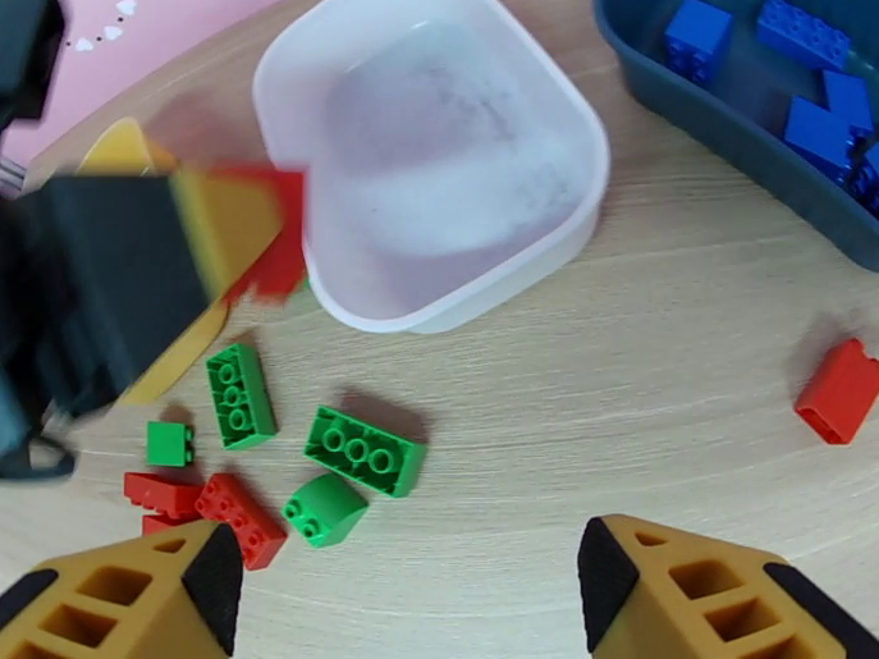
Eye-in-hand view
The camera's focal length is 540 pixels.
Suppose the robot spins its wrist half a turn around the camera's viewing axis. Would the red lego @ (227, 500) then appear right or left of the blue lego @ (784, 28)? right
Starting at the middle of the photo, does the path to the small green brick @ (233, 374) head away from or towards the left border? towards
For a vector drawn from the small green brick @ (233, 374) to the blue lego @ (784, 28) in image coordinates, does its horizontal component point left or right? right
